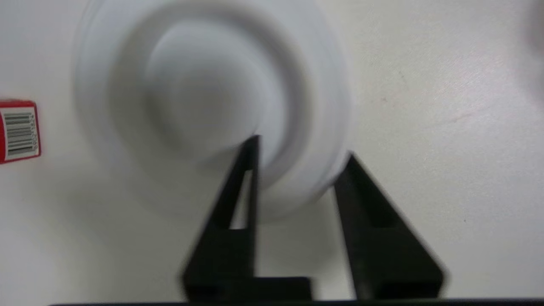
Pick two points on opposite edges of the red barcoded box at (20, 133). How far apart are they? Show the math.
True size ≈ 3.4 cm
Edge pixels: (20, 99), (20, 160)
Apparent size = 160 − 99 = 61 px
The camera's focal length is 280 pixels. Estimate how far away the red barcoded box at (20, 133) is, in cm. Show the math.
Distance from the camera = focal length × true size / apparent size = 280 × 3.4 / 61 = 15.6 cm
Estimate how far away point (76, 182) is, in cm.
16.8
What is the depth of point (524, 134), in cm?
12.4
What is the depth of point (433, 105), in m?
0.128
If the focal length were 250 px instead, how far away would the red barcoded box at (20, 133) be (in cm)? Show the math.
Distance from the camera = focal length × true size / apparent size = 250 × 3.4 / 61 = 13.9 cm
